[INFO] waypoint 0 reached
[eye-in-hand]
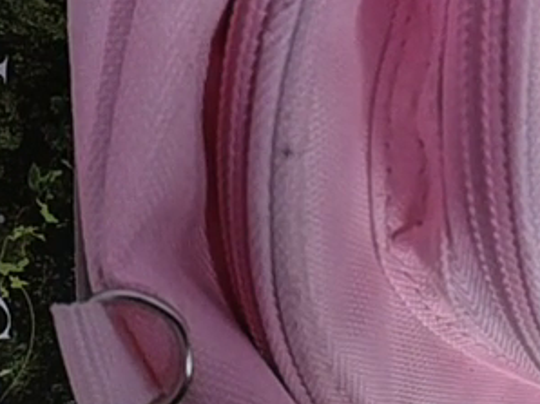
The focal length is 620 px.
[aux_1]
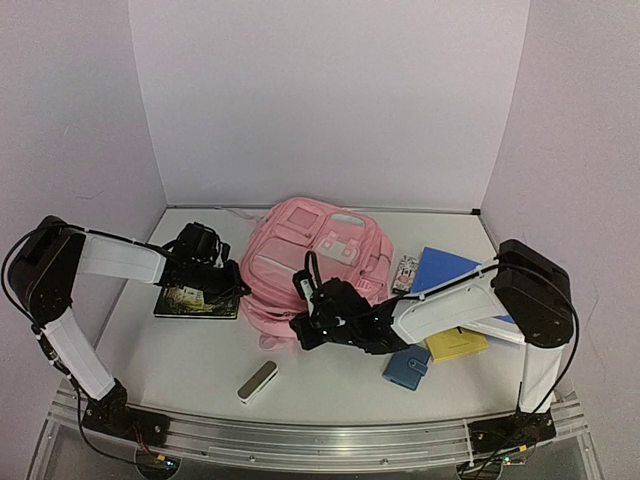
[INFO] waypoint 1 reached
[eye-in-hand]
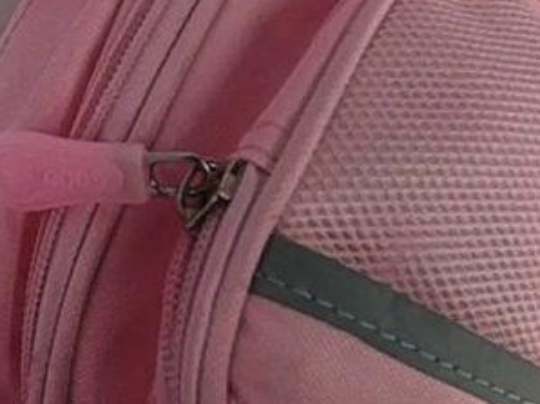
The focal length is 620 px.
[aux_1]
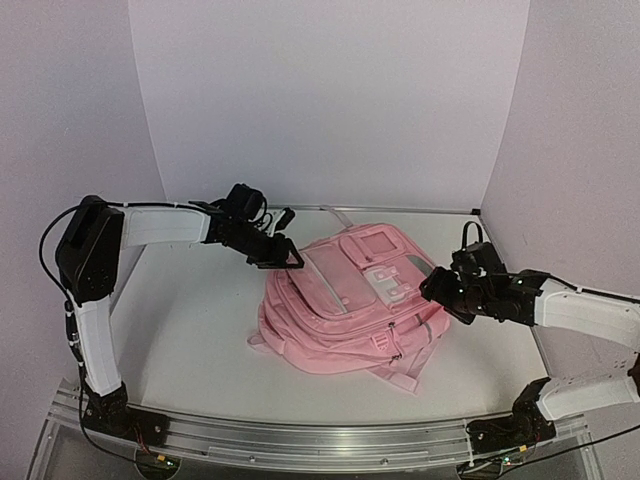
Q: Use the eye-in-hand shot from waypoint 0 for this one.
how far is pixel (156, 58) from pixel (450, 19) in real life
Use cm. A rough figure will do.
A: Best guess: 4 centimetres.
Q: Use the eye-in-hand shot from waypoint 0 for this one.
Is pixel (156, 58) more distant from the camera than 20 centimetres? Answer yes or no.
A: no
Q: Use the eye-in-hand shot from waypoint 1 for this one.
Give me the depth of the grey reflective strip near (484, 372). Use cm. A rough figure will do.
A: Somewhere near 9 centimetres.
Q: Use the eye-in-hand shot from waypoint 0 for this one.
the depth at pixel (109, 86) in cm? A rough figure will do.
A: About 9 centimetres.
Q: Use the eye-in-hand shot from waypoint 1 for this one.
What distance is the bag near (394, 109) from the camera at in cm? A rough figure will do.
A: 10 centimetres from the camera.
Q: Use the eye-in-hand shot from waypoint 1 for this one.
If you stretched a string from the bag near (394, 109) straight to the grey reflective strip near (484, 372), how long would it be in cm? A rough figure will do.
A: Straight line: 4 centimetres.
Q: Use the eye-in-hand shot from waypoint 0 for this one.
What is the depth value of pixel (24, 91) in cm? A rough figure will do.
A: Approximately 10 centimetres.
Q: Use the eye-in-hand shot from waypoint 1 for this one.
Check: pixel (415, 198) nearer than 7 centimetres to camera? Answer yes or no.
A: no
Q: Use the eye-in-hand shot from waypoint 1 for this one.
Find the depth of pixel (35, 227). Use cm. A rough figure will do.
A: I'd say 10 centimetres.
